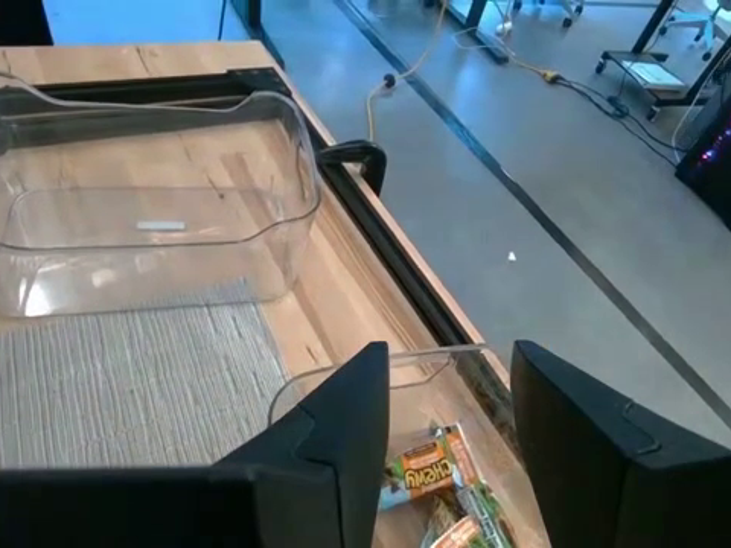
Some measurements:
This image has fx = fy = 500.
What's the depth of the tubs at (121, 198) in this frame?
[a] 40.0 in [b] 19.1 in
b
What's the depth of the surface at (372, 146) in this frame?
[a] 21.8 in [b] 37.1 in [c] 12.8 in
a
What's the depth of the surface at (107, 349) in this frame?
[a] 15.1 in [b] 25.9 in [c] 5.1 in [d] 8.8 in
a
